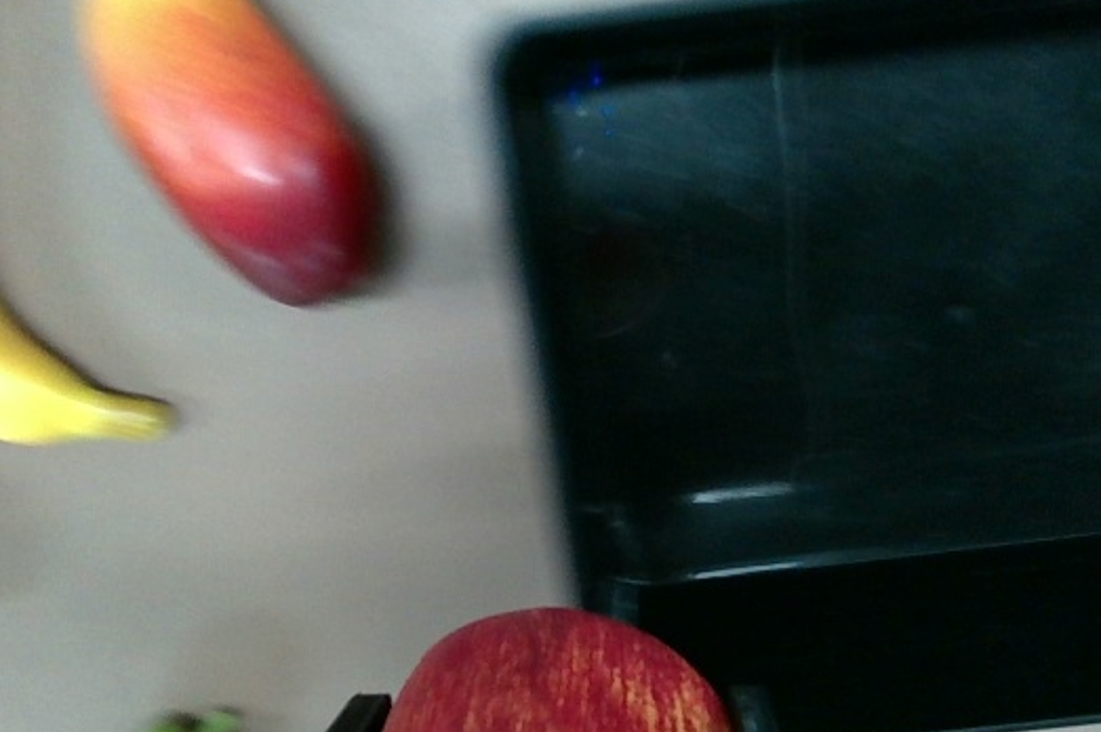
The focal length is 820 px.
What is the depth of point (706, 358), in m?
0.332
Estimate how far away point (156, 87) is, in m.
0.245
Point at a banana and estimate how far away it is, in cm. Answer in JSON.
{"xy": [1, 385], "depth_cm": 30.5}
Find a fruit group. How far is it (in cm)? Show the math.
Location: (243, 139)
Endpoints: (152, 178), (300, 59)
Span in pixels = sqrt((300 - 152)^2 + (178 - 59)^2) = 190 px
Real span: about 6.0 cm
Depth = focal length * real span / span in pixels = 820 * 6.0 / 190 = 25.9 cm
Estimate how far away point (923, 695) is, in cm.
29.6
